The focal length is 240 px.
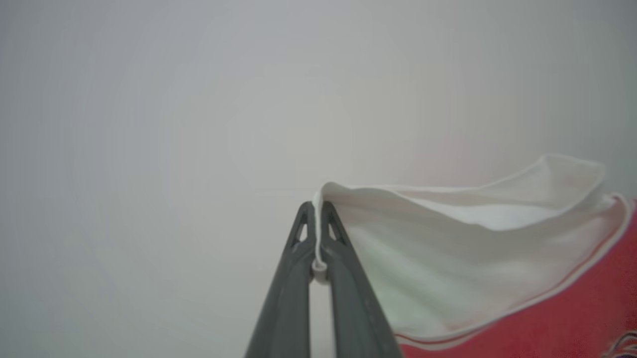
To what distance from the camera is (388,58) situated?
1.279 ft

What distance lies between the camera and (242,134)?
360mm

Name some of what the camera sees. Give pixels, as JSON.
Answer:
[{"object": "white sleeve", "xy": [448, 249]}]
